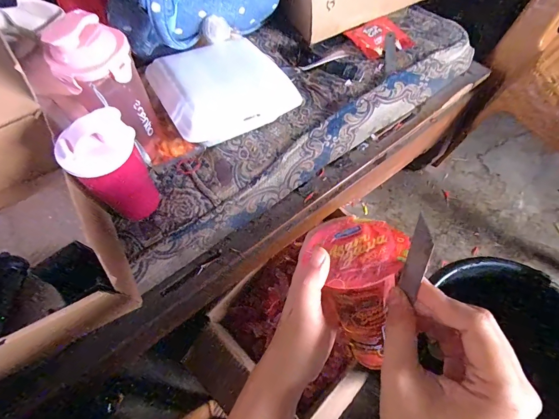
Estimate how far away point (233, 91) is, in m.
0.448
